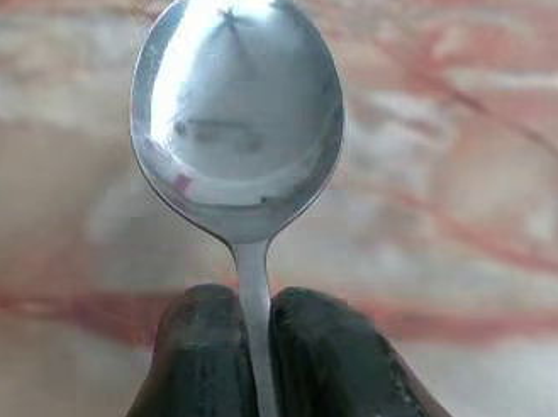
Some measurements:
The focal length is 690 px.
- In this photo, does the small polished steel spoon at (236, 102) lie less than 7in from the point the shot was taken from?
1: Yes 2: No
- 1
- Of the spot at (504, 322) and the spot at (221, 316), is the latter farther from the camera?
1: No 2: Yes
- 1
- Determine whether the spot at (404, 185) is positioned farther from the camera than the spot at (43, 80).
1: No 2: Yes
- 1
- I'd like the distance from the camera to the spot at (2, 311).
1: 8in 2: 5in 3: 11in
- 2
